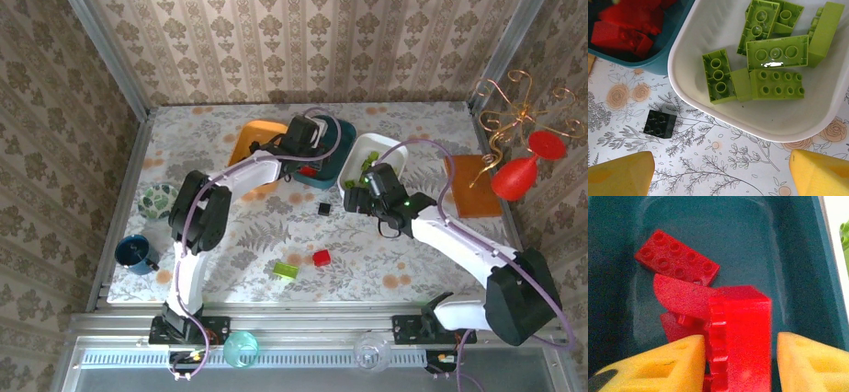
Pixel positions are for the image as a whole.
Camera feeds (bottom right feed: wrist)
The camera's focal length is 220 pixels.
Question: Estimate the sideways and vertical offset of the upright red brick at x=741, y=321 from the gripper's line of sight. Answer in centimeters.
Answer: Along its own axes, the gripper should go toward the upright red brick at x=741, y=321 by 0.0 cm to the left and 1.4 cm up.

